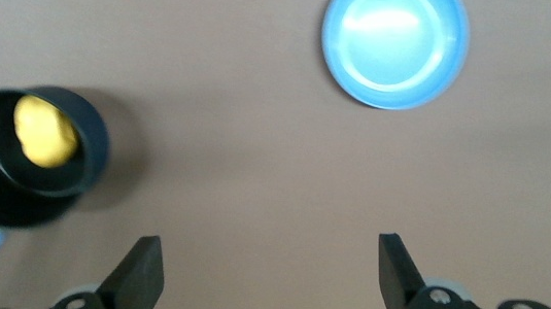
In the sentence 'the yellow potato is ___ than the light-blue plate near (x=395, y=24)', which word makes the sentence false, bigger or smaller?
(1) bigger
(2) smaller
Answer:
1
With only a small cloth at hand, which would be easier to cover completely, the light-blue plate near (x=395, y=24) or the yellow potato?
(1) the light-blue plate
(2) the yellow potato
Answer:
2
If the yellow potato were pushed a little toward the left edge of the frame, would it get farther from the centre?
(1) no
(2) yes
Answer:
2
